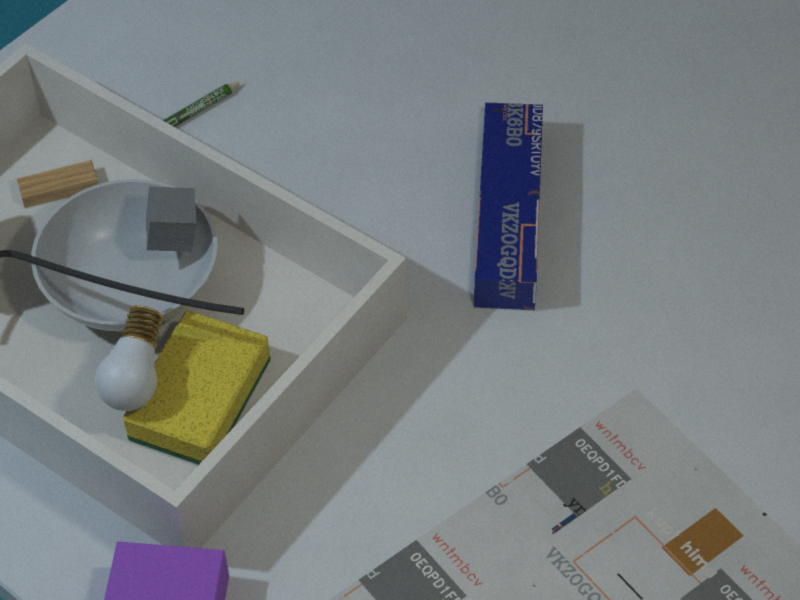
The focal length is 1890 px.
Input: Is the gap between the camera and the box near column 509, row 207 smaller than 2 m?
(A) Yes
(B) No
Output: A
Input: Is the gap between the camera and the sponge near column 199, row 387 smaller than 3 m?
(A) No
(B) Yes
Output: B
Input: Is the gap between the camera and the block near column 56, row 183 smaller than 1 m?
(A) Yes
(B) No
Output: B
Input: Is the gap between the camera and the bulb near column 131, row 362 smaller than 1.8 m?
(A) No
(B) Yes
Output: B
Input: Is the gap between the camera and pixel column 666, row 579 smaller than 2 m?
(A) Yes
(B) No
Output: A
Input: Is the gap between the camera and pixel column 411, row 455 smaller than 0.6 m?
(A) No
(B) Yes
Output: A
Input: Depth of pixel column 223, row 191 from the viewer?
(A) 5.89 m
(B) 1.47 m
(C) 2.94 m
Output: B
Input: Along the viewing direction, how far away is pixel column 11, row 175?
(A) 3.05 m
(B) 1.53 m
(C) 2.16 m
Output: B
